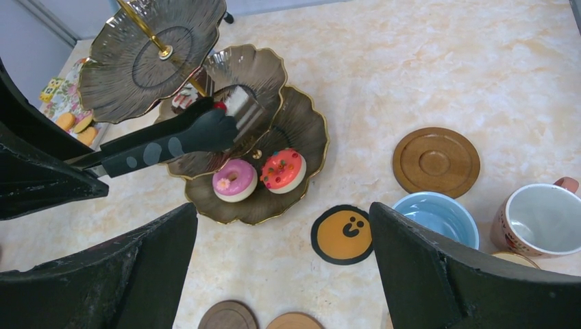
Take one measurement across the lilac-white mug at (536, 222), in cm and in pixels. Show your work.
Real span ≈ 6.9 cm
Edges: (536, 184), (536, 256)
Span in pixels = 256 - 184 = 72 px
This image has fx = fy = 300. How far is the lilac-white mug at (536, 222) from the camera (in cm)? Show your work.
Distance from the camera = focal length × real span / span in pixels = 300 × 6.9 / 72 = 28.8 cm
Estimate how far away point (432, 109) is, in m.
0.448
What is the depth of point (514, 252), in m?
0.302
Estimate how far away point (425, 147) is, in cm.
41.9
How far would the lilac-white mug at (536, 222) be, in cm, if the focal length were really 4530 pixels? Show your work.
Distance from the camera = focal length × real span / span in pixels = 4530 × 6.9 / 72 = 434.1 cm
